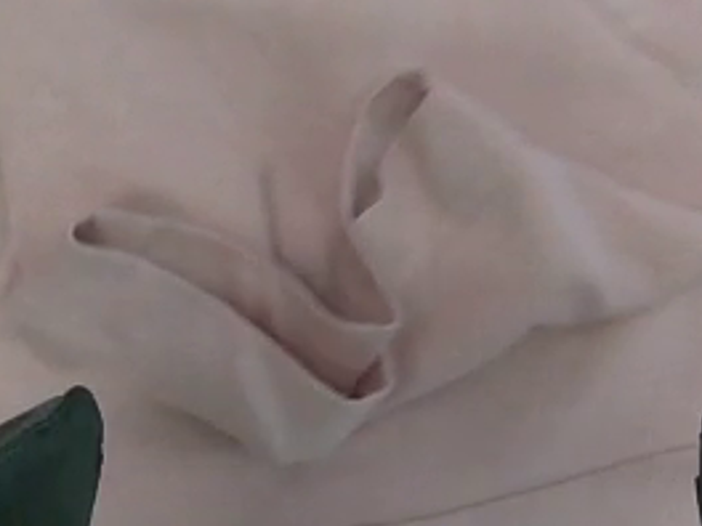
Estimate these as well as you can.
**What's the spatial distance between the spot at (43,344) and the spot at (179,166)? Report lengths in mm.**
Estimated: 50 mm.

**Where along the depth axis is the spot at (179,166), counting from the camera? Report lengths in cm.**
Looks like 24.3 cm.

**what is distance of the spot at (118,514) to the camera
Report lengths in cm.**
Roughly 24.6 cm from the viewpoint.

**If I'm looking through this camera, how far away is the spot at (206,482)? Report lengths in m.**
I'd say 0.250 m.

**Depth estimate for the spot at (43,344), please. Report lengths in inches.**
Estimated at 9.4 in.

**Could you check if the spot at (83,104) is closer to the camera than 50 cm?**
yep

